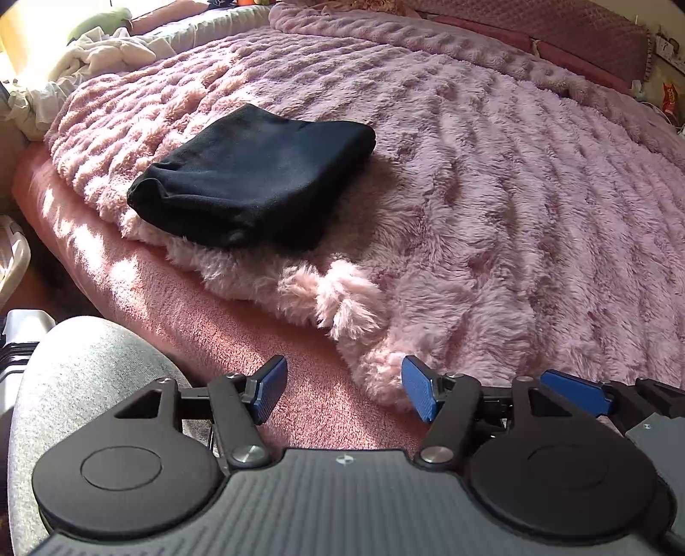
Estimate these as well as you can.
| the fluffy pink blanket @ column 492, row 192 depth estimate | 0.264 meters |
| depth of the black pants @ column 253, row 175 | 0.261 meters |
| sensor-to-pixel column 147, row 403 distance | 0.078 meters |
| measured depth of pixel column 401, row 526 | 0.042 meters |
| 3D distance between the black pants @ column 253, row 175 and the fluffy pink blanket @ column 492, row 192 | 0.215 meters |
| pixel column 326, row 23 camera depth | 0.747 meters |
| pixel column 129, row 409 depth estimate | 0.071 meters |
| pixel column 432, row 84 camera range | 0.428 meters |
